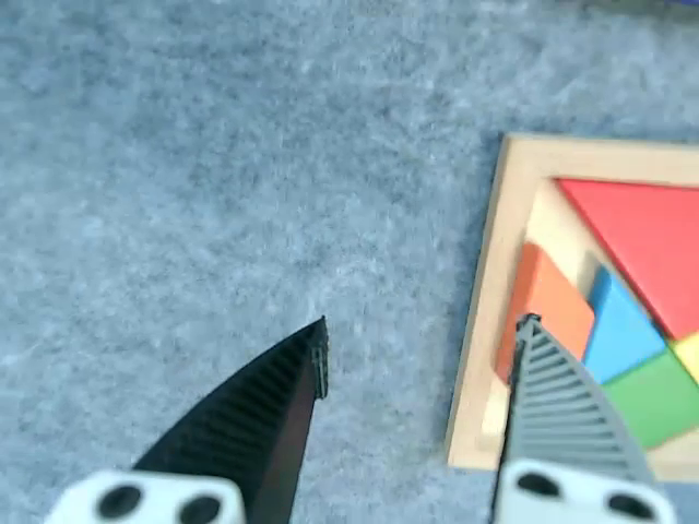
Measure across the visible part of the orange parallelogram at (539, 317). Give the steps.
Physical size: about 2.7 cm
Endpoints: (507, 310), (591, 330)
Size in the image = sqrt((591 - 507)^2 + (330 - 310)^2) = 86 px
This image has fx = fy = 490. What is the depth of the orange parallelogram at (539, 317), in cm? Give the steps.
Depth = focal length * physical size / size in the image = 490 * 2.7 / 86 = 15.4 cm
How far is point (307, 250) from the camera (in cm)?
15.4
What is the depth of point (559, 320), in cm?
15.1
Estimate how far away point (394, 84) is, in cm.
13.2
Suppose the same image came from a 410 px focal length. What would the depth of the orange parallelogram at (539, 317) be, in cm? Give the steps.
Depth = focal length * physical size / size in the image = 410 * 2.7 / 86 = 12.9 cm
